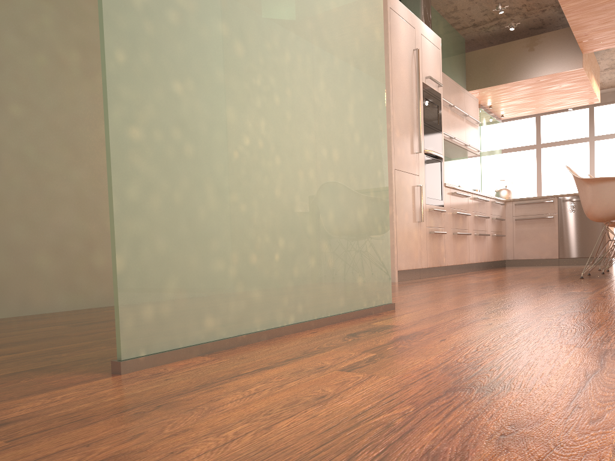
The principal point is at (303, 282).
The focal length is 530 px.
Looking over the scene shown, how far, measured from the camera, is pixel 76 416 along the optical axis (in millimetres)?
803

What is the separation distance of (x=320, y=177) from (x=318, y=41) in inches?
17.5

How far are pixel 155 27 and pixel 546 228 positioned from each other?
658cm

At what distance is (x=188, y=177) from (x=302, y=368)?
534 mm

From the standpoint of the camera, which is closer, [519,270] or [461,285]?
[461,285]

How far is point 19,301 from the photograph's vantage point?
98.1 inches

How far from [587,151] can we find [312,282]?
11298mm

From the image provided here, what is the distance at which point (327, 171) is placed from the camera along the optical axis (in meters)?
1.77

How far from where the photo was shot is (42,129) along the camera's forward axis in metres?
2.59

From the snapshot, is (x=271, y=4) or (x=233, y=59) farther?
(x=271, y=4)

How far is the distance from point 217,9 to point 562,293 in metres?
2.11

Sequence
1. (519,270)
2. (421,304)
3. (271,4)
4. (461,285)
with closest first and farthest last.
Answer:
1. (271,4)
2. (421,304)
3. (461,285)
4. (519,270)

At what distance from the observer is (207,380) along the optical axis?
101 cm

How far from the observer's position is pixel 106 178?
9.45ft

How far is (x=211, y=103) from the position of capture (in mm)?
1323

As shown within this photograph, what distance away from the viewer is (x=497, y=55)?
7.68 metres

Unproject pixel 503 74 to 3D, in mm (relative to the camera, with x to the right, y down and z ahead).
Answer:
(2886, -2991, 7646)

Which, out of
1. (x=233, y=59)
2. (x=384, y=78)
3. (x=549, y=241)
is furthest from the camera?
(x=549, y=241)

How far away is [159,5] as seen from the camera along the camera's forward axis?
1189 millimetres

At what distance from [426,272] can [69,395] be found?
4.15m

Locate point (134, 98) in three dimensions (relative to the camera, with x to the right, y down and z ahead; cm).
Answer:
(-36, -39, 113)

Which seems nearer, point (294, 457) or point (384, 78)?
point (294, 457)

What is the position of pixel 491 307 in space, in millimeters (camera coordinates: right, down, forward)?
(757, 101, 2136)
